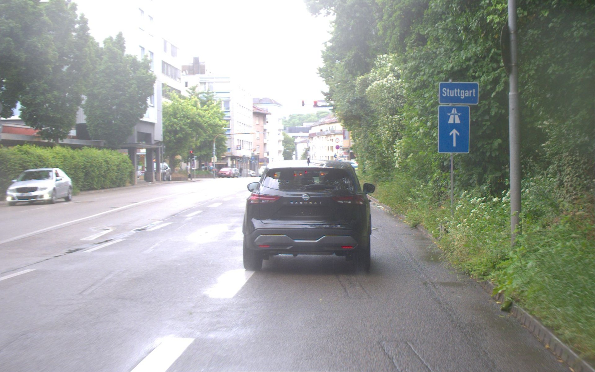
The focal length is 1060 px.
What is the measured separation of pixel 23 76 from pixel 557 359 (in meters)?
40.8

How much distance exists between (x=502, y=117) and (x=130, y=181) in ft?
157

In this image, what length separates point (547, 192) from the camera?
16480 mm

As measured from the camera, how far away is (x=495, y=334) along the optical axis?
9.70m

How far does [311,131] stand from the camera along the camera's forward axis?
14.1 metres

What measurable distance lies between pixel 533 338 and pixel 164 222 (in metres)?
17.3

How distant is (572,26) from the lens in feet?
43.0

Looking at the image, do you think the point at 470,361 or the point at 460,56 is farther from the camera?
the point at 460,56

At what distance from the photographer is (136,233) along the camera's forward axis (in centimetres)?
2246

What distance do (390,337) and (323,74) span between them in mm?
62608

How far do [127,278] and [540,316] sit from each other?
20.2ft

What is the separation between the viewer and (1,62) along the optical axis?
4561 centimetres

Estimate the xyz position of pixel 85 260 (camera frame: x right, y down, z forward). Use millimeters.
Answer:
(-3308, 1225, 16690)

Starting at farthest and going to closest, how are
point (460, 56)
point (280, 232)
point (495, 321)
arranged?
point (460, 56) > point (280, 232) > point (495, 321)

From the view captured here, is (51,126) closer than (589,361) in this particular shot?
No

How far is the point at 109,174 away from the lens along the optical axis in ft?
205

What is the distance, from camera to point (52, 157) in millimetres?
49813

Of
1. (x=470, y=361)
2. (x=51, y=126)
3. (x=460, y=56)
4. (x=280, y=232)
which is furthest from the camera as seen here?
(x=51, y=126)

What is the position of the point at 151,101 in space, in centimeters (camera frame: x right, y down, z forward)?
(-991, -550, 7313)

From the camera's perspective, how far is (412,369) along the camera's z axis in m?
7.98

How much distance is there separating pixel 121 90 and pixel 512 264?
61.1 m

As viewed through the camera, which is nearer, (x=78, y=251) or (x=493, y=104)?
(x=78, y=251)

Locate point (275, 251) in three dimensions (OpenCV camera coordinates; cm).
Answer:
(-26, 91, 1406)
